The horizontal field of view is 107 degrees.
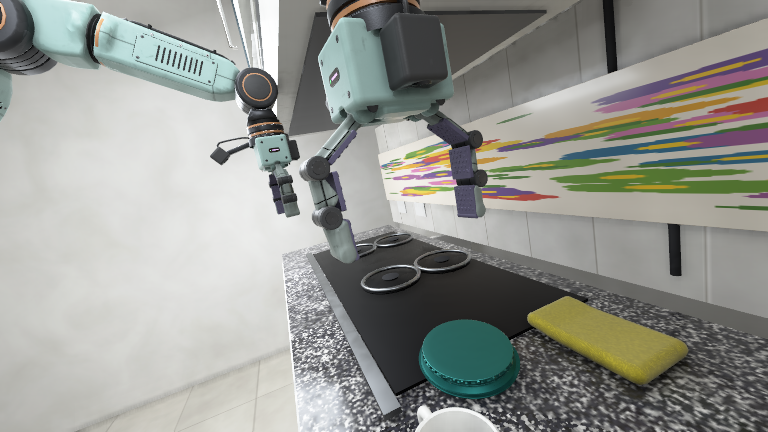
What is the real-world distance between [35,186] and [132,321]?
0.979 m

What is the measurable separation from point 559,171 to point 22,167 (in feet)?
8.855

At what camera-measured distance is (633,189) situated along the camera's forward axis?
538 millimetres

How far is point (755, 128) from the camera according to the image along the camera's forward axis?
15.30 inches

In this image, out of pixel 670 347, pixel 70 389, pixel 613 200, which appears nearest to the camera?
pixel 670 347

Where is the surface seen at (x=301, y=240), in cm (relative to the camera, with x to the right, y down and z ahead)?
(-64.9, 19.3, 224.9)

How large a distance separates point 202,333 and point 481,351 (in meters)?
2.264

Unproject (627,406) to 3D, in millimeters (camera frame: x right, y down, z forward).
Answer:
(291, 228, 342)

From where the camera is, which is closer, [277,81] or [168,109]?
[277,81]

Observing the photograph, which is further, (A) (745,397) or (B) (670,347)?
(B) (670,347)

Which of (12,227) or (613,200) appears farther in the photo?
(12,227)

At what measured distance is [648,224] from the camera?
0.542 metres

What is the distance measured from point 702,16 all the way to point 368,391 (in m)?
0.748

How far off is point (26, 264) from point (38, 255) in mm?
75

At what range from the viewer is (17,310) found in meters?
1.701

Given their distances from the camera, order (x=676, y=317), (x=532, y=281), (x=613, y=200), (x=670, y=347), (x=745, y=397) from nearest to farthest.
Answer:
1. (x=745, y=397)
2. (x=670, y=347)
3. (x=676, y=317)
4. (x=613, y=200)
5. (x=532, y=281)

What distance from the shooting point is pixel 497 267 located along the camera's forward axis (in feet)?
2.592

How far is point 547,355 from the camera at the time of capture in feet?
1.465

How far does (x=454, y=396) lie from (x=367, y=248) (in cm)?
85.3

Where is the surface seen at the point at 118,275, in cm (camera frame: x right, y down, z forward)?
(-172.4, 38.6, 185.8)

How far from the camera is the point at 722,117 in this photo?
41.4cm

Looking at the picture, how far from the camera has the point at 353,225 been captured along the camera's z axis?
2389 millimetres

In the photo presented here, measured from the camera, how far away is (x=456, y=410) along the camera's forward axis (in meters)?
0.280
